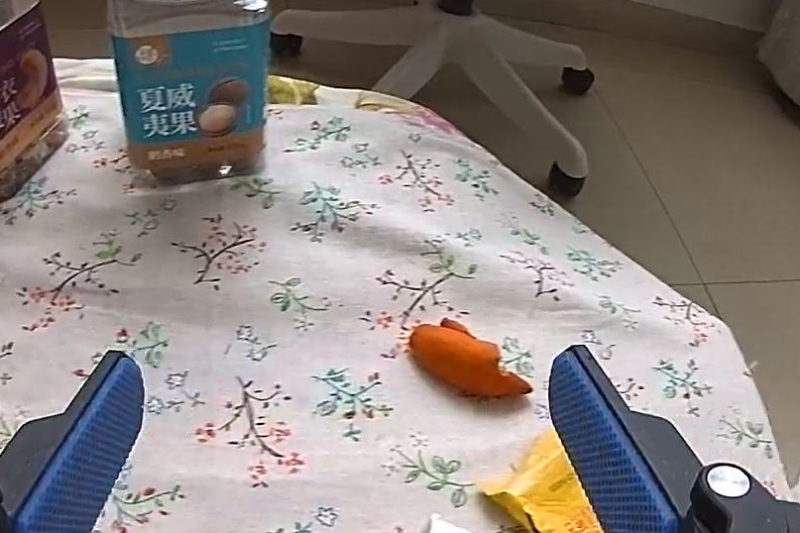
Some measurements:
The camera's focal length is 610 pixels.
The yellow wrapper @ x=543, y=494 would fall on which page of a book spread, right or left, if the image is printed mirrored? Return JSON.
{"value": "left"}
If you covered the right half of this photo with your hand, would most of the yellow wrapper still be visible? Return JSON.
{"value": "no"}
